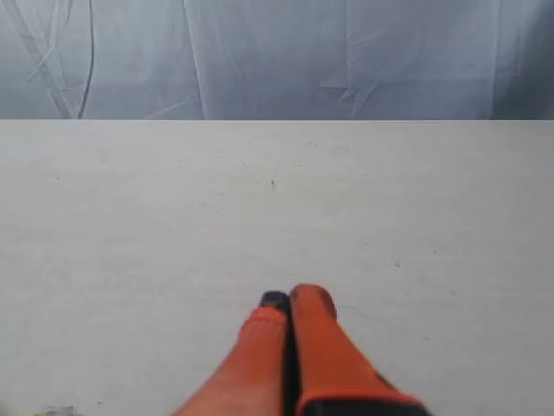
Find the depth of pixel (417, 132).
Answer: Roughly 64.7 centimetres.
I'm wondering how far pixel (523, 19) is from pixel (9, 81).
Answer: Roughly 86.3 centimetres.
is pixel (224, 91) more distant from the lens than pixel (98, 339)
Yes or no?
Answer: Yes.
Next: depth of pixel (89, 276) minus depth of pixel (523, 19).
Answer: Roughly -26.0 centimetres.
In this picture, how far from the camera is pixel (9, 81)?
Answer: Roughly 88.0 centimetres.
